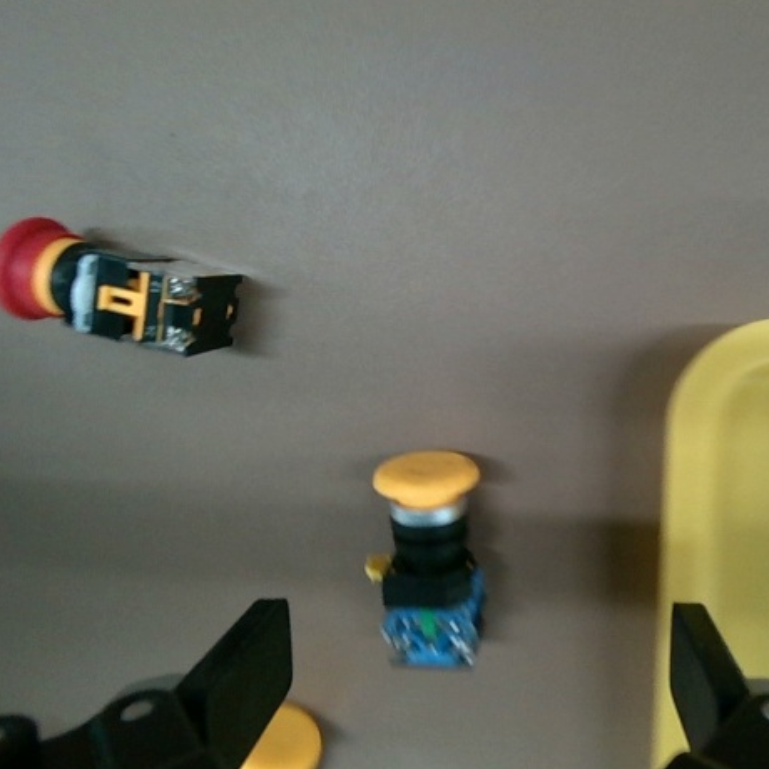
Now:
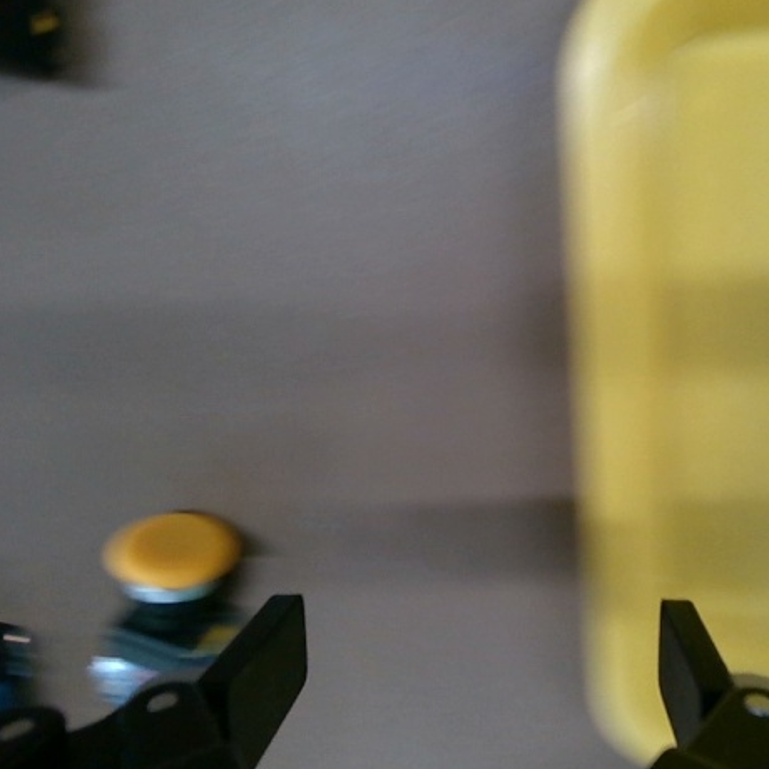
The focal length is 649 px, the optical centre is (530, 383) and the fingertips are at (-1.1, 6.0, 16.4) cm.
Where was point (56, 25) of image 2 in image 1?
[234, 309]
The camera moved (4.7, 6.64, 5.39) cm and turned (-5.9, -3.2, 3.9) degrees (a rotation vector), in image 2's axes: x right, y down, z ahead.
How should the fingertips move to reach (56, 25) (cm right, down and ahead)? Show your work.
Same point in image 1: (234, 309)
Lens distortion: small
With the camera's turn undone = (234, 309) rotated by (5.9, 3.2, -3.9) degrees = (266, 262)
Parallax in y = 262 - 25 = 237 px
Pixels from centre = 262 - 383 = -121 px
Depth = (focal length · move down - pixels from centre · move ahead) / parallax = (649 · 6.64 - (-121) · 5.39) / 237 = (4309.36 - (-652.19)) / 237 = 4961.55 / 237 = 20.9 cm
Right of the camera ≈ -15.4 cm
Down from the camera ≈ -11.6 cm
Offset = (right, down, depth) - fingertips = (-15.4, -11.6, 20.9) - (-1.1, 6.0, 16.4) = (-14.3, -17.6, 4.5) cm
Is that point where the fingertips would close? no
